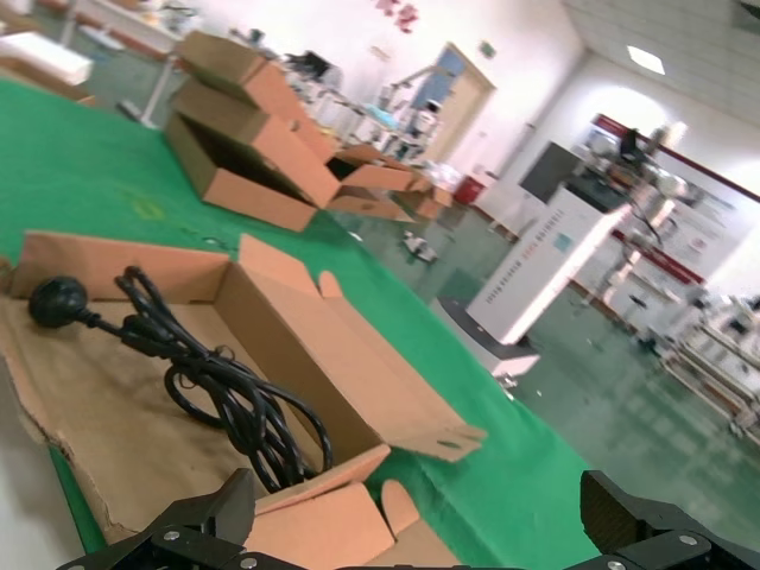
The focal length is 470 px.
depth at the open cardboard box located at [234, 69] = 60.9 centimetres
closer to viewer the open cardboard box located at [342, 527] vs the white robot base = The open cardboard box
